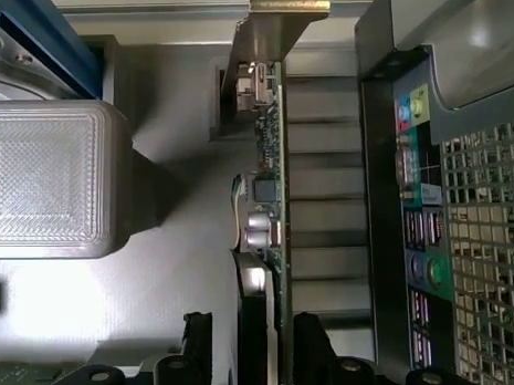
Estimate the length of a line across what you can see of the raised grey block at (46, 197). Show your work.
Real size ~ 2.8 cm
Endpoints: (46, 101), (46, 258)
Size in pixels = 258 - 101 = 157 px
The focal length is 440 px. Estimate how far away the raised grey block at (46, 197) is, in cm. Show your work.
Depth = focal length * real size / size in pixels = 440 * 2.8 / 157 = 7.8 cm
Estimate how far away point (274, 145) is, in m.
0.144
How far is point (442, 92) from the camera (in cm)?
16.7
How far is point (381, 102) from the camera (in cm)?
20.9
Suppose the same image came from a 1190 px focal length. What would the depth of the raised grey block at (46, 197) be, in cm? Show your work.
Depth = focal length * real size / size in pixels = 1190 * 2.8 / 157 = 21.2 cm
